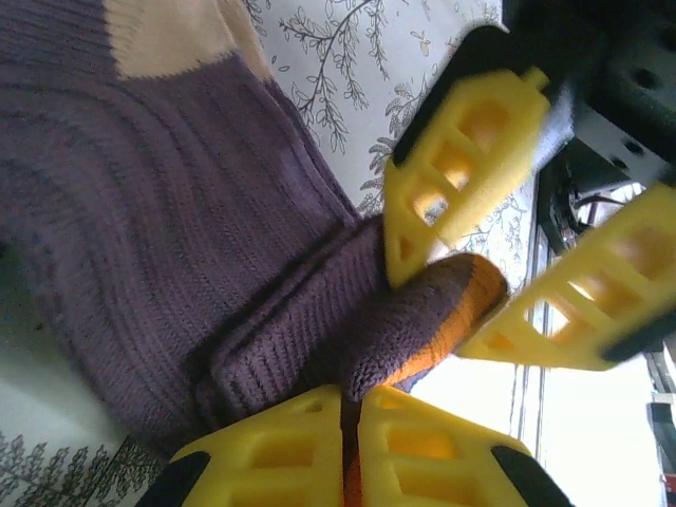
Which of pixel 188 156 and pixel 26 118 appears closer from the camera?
pixel 26 118

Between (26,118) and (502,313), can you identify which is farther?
(502,313)

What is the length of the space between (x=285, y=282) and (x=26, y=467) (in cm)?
6.3

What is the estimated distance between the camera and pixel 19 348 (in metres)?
0.07

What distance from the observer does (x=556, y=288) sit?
9.3cm

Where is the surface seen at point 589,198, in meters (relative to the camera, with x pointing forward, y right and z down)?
(0.397, 0.242, -0.055)

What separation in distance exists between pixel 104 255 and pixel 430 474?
7.1 cm

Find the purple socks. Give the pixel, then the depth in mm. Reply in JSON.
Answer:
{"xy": [160, 211], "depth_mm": 91}

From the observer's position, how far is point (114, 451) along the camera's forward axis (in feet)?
0.26

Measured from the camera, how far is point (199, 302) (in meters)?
0.10

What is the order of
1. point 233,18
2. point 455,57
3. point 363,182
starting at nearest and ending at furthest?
point 455,57 < point 233,18 < point 363,182

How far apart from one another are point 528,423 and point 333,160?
208 mm

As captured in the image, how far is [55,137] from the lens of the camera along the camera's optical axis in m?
0.08

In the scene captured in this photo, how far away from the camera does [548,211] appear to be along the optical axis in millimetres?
338

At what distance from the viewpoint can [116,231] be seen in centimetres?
8.3

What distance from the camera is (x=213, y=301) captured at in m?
0.10

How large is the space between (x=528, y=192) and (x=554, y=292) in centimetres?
26.2

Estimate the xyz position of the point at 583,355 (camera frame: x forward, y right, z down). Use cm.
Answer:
(9.2, 5.5, 2.3)
